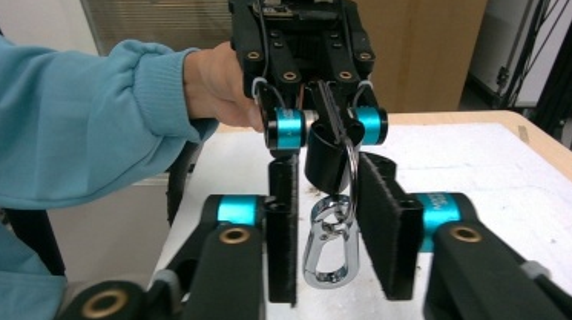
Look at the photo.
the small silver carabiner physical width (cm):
1.9
